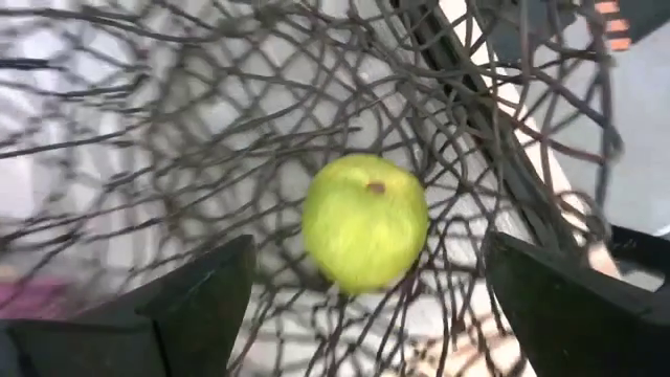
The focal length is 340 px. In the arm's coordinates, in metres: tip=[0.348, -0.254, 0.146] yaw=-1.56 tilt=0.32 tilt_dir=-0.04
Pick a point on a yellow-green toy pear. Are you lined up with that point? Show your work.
Yellow-green toy pear: at (364, 222)
Where the gripper would land: (353, 218)
Offset right in the picture ≈ 0.007 m
Offset up in the picture ≈ -0.002 m
Picture right, in the arm's axes = (cos(yaw), sin(yaw)) = (cos(-1.56), sin(-1.56)) = (0.011, -1.000)
Picture up, in the arm's axes = (-sin(yaw), cos(yaw)) = (1.000, 0.011)
Move = offset right × picture right + offset up × picture up = 0.007 × (0.011, -1.000) + (-0.002) × (1.000, 0.011) = (-0.002, -0.007) m
New position = tip + move = (0.348, -0.254) + (-0.002, -0.007) = (0.346, -0.261) m
Length of the move = √((-0.002)² + (-0.007)²) = 0.007 m
Lined up (within 0.02 m)? 0.007 < 0.02, so yes
